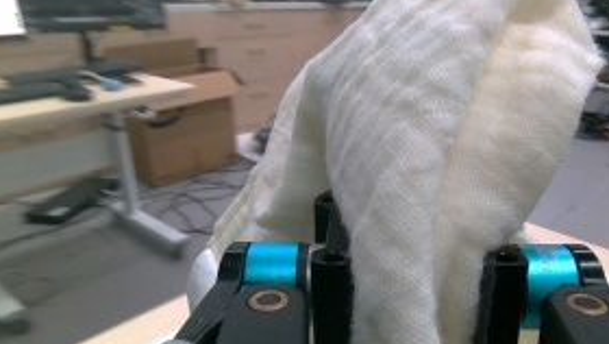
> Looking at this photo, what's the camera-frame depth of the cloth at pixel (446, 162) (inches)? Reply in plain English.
That's 3.2 inches.
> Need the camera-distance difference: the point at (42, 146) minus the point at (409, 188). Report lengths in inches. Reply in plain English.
It's 67.8 inches deeper.
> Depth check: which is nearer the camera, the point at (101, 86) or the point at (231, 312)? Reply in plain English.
It's the point at (231, 312).
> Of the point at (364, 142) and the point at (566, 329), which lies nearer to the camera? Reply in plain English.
The point at (566, 329) is nearer.
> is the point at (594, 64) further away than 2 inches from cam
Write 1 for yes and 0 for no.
1
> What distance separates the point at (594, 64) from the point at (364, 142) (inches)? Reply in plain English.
I get 1.7 inches.
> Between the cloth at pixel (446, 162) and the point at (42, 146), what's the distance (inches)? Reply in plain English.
Close to 77.6 inches.
